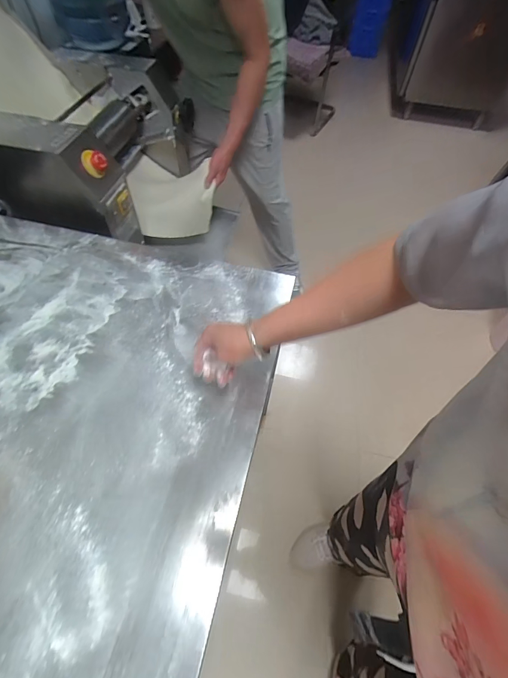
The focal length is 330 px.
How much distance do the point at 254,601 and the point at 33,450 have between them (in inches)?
38.18

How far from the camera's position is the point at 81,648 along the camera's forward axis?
1.252 ft

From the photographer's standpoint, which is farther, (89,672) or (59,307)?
(59,307)

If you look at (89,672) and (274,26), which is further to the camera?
(274,26)

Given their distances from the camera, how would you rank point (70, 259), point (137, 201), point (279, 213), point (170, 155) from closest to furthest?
point (70, 259), point (137, 201), point (170, 155), point (279, 213)

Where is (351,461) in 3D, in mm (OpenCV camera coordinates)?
(361, 456, 1242)

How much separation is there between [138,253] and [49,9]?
45.99 inches

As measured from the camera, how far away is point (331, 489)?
123.1 centimetres

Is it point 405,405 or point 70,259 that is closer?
point 70,259

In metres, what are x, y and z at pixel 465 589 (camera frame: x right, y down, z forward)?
(0.116, 0.138, 0.184)

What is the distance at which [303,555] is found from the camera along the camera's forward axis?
40.98 inches

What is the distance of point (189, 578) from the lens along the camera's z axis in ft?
1.419

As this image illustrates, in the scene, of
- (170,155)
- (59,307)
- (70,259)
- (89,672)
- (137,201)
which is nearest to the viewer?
(89,672)

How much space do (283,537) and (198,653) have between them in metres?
0.868

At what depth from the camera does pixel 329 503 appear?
1217 millimetres

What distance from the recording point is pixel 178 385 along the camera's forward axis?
1.904 feet

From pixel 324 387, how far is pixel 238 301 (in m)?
0.709

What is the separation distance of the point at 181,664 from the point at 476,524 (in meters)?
0.397

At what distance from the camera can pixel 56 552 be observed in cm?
43.3

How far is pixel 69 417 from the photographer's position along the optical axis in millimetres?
537

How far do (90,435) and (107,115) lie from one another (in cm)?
109.3

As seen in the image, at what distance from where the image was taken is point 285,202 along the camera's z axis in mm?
1348

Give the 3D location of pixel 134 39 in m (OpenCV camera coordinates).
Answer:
(-0.501, -1.256, 1.405)
